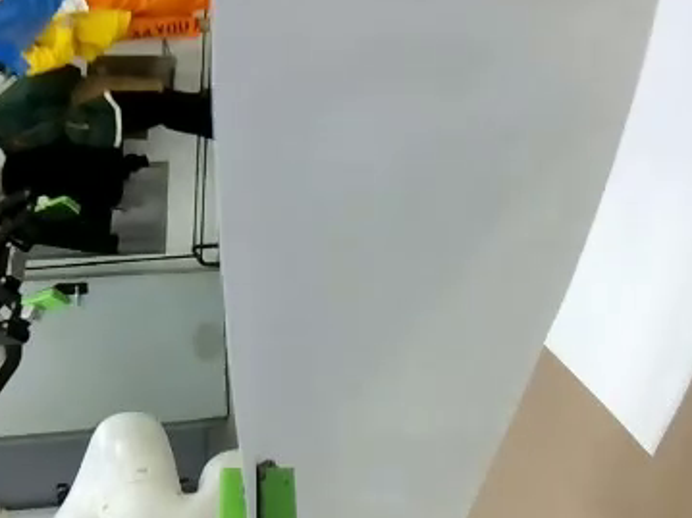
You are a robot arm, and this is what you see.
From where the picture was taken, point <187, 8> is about 329 centimeters away.
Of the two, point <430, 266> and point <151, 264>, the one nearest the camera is point <430, 266>.
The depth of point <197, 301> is 464 centimeters.
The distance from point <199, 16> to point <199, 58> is 52 centimeters.
